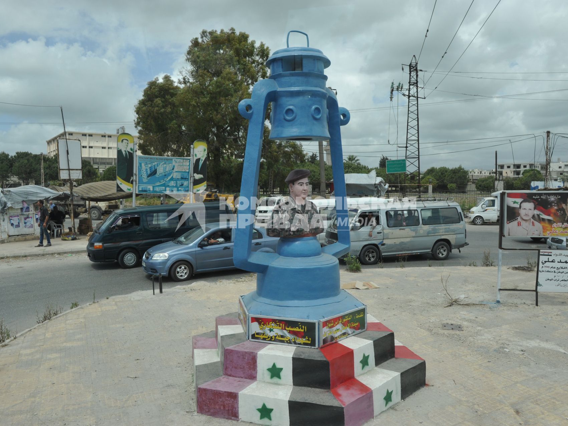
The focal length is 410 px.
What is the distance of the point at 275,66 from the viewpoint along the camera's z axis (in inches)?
181

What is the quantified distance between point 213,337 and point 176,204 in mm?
8888

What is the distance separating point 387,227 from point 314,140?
8.70 m

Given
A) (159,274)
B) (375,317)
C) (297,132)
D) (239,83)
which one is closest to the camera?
(297,132)

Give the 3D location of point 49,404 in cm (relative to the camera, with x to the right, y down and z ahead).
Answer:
(-240, 196, 419)

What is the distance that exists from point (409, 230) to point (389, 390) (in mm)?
9394

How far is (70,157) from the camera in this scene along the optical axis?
65.2ft

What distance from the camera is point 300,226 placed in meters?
4.49

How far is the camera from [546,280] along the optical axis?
7.43 meters

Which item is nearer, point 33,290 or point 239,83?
point 33,290

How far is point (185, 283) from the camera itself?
1043 centimetres

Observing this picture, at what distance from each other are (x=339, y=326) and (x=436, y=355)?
70.9 inches

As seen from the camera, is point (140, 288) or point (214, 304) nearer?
point (214, 304)

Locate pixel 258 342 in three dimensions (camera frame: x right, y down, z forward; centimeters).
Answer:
(-27, 136, 428)

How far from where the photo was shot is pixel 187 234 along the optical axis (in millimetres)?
11835

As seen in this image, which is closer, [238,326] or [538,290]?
[238,326]

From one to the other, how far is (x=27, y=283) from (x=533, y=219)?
11.9m

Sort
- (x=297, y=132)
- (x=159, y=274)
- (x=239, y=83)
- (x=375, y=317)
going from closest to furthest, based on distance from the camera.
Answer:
(x=297, y=132) < (x=375, y=317) < (x=159, y=274) < (x=239, y=83)

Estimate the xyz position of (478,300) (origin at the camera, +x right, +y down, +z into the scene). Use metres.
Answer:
(3.72, 1.68, 7.73)

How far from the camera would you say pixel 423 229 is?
13.0 meters

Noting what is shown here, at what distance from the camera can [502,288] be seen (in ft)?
25.9

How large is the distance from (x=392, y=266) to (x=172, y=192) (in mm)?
10766

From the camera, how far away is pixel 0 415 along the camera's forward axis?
3.97 metres
